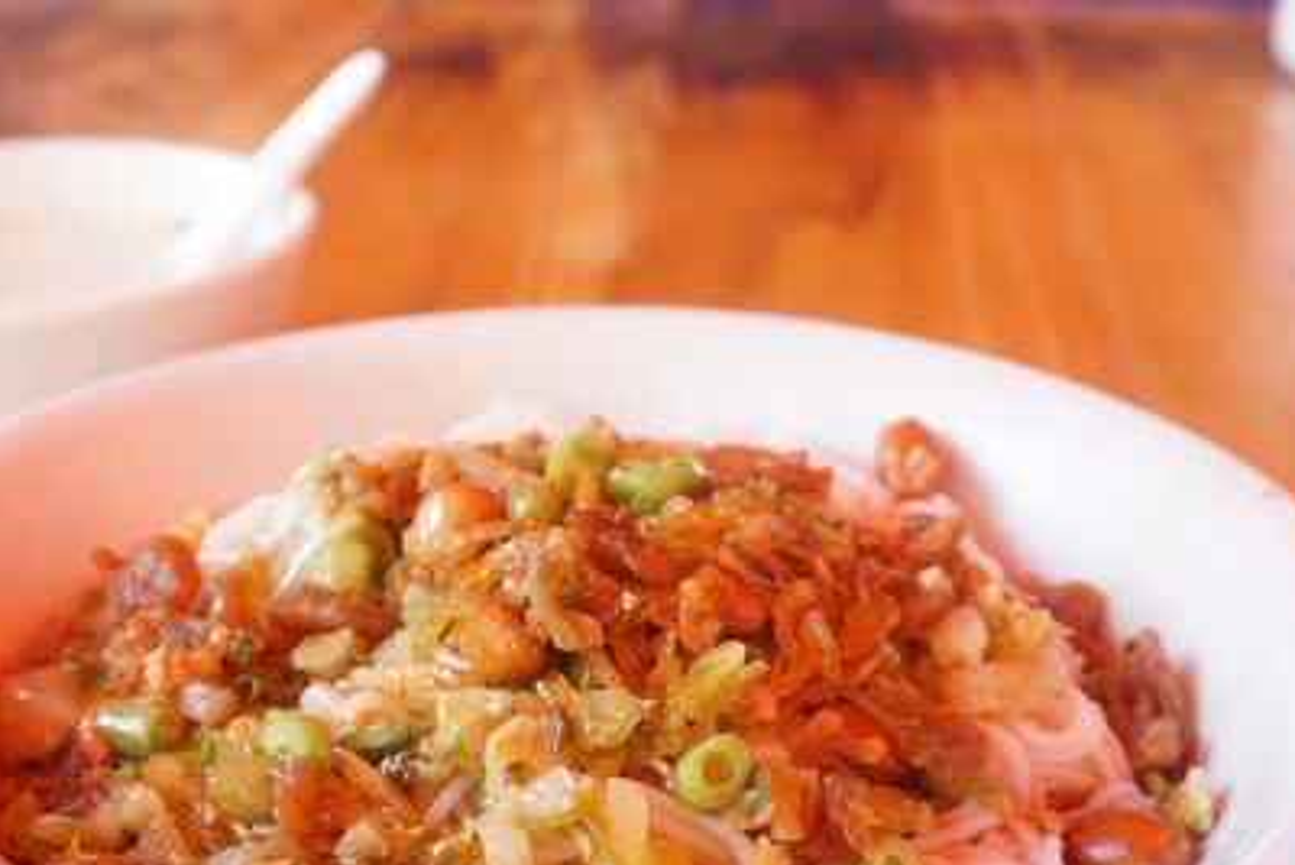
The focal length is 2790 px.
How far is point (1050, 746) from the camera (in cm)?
39.9
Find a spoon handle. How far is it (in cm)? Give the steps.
Position in the image: (280, 163)
Edges: (182, 270), (380, 53)
Size in pixels = √((380 − 182)² + (270 − 53)²) = 294 px
Real size ≈ 5.7 cm
Depth = focal length × real size ÷ size in pixels = 2790 × 5.7 ÷ 294 = 54.1 cm
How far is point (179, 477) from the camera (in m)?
0.444
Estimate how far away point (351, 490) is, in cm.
40.9
